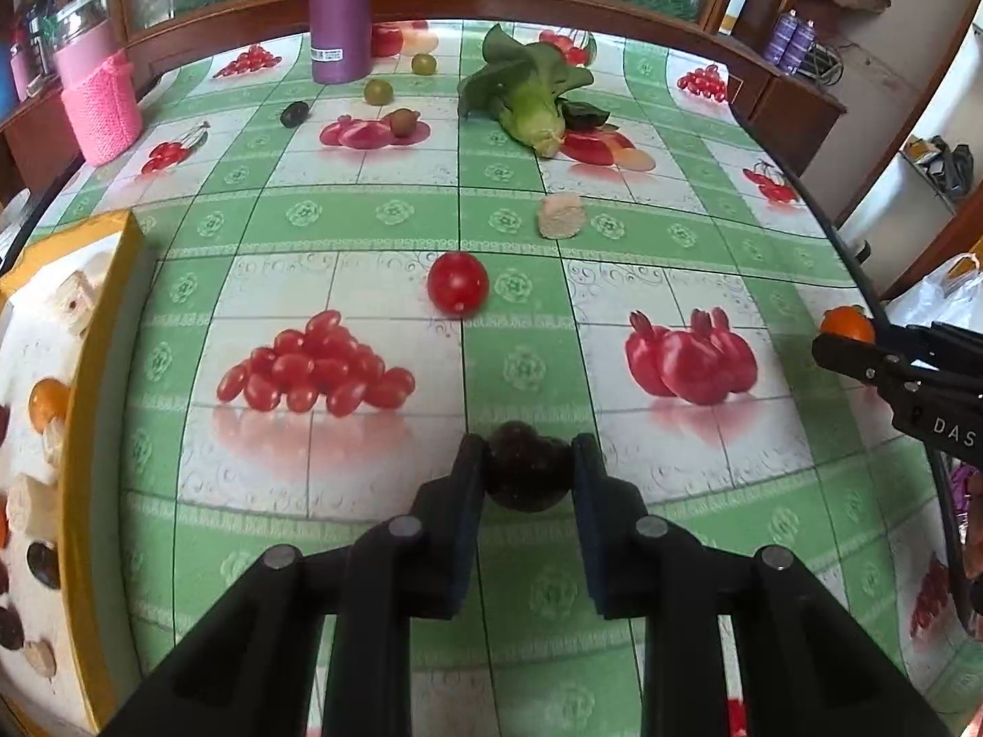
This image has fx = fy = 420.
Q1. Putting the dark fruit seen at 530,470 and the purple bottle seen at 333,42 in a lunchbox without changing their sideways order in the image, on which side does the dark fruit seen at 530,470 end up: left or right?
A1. right

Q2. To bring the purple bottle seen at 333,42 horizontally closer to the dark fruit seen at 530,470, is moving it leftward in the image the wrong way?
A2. yes

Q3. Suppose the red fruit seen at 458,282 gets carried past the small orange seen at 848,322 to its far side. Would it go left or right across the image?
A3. right

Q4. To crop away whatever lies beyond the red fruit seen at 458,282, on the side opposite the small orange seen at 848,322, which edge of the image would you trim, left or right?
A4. left

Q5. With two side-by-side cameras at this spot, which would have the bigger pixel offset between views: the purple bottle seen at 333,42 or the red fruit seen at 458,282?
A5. the red fruit

